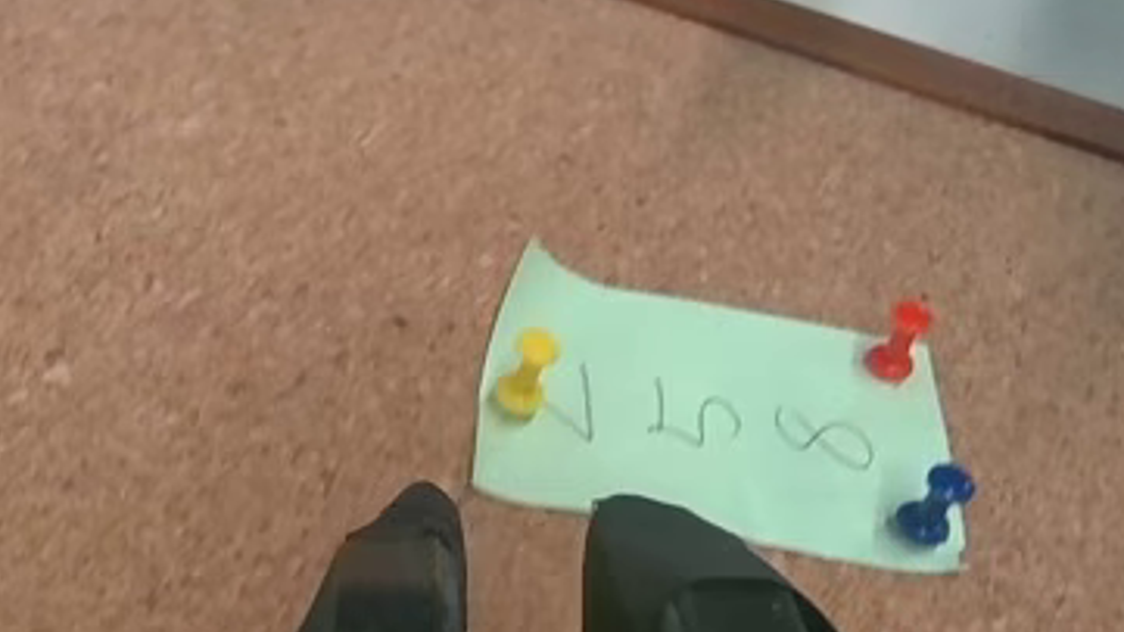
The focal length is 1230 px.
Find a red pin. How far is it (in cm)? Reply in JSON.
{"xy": [892, 362], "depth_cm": 20.3}
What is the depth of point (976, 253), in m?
0.232
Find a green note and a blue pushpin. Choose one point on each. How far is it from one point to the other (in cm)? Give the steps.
Green note: at (745, 418), depth ~ 19.6 cm
Blue pushpin: at (926, 518), depth ~ 17.9 cm
Offset in the image plane ~ 2.7 cm
Depth offset = 19.6 - 17.9 = 1.7 cm
Total distance = sqrt(offset in the image plane**2 + depth offset**2) = sqrt(2.7**2 + 1.7**2) = 3.2 cm
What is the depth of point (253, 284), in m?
0.204
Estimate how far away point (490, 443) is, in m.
0.187
